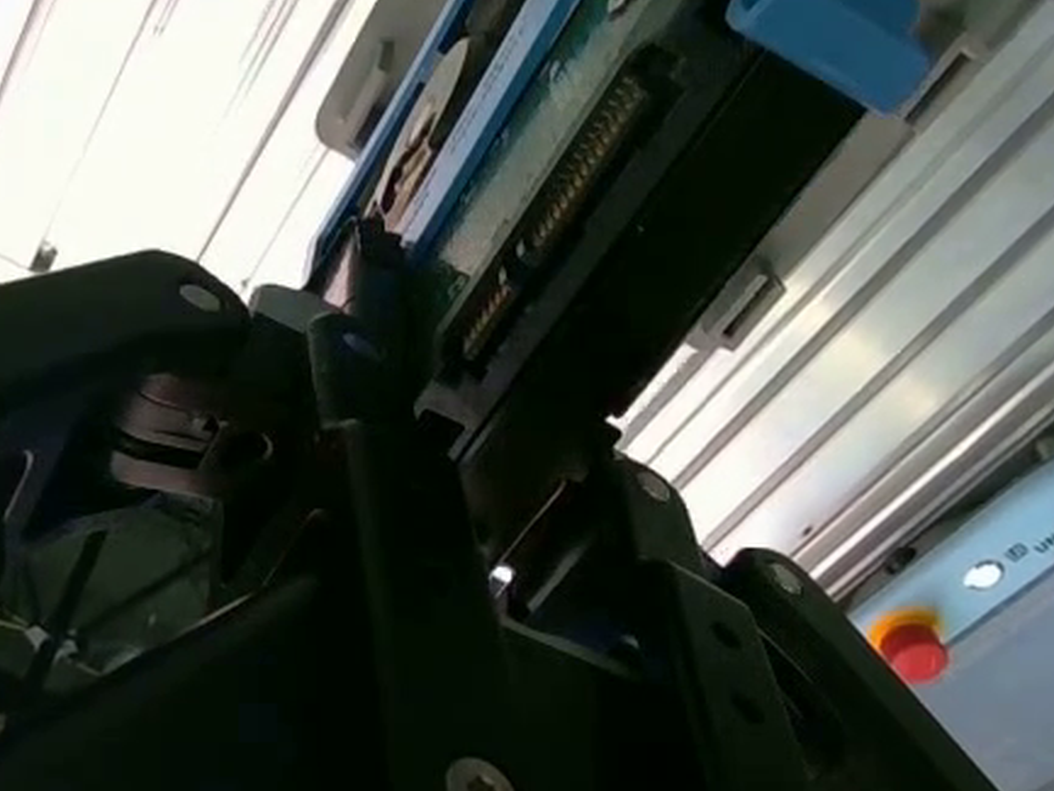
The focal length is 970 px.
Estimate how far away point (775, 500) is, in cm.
49.4
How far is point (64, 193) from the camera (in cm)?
42.1
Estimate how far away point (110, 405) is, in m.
0.101
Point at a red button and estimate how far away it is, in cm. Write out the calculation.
Position in the image: (916, 653)
Opposite edges: (898, 627), (932, 677)
Size in the image = sqrt((932 - 898)**2 + (677 - 627)**2) = 60 px
Real size ~ 2.9 cm
Depth = focal length * real size / size in the image = 970 * 2.9 / 60 = 46.9 cm
